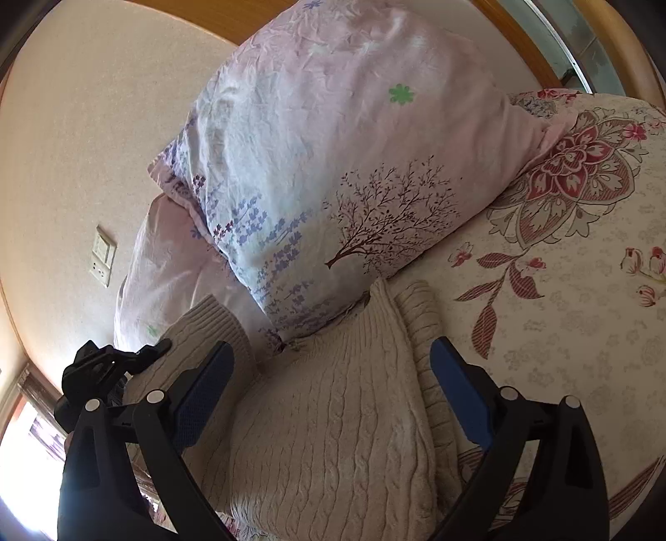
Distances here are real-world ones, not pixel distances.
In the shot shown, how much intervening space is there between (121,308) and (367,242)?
0.49 m

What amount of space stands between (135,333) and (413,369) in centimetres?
50.0

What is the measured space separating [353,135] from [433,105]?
3.03 inches

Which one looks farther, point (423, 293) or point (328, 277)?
point (328, 277)

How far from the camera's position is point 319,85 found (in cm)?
20.5

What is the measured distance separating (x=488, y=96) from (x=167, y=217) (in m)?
0.46

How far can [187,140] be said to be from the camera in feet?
0.99

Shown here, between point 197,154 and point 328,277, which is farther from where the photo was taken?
point 197,154

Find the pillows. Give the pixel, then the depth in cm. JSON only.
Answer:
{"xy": [333, 167], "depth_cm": 22.2}

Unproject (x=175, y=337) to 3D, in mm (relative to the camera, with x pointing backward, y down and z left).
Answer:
(-238, 74, 174)

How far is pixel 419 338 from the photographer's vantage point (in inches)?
6.45

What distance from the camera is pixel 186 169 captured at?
0.33 metres

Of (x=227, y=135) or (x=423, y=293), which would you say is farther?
(x=227, y=135)

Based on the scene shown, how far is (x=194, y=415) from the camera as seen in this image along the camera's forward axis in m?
0.07

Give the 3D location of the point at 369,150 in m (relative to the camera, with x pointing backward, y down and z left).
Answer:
(-0.204, -0.104, -0.032)

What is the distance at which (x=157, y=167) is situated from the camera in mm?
360

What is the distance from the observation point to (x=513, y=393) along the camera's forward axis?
63 mm

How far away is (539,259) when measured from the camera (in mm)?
133
